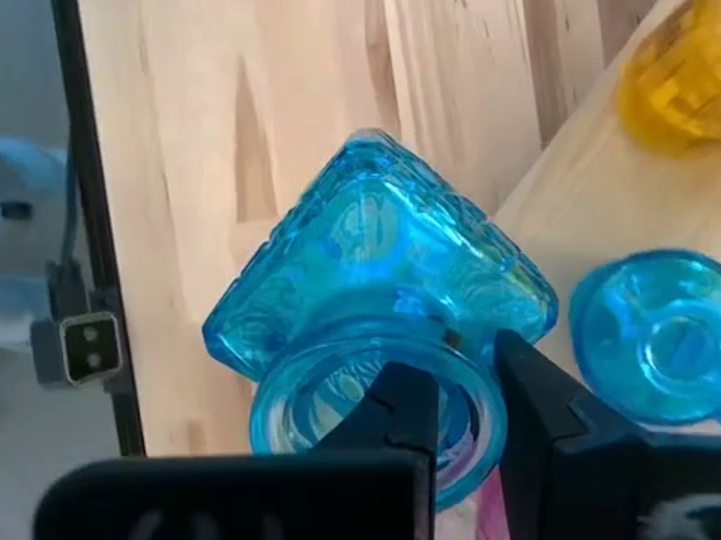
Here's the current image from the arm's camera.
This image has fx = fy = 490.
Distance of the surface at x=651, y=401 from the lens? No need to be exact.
0.17 m

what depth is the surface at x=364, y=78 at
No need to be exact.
0.33 m

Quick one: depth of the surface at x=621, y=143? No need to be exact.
0.24 m

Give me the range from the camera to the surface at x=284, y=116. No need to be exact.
0.34 m

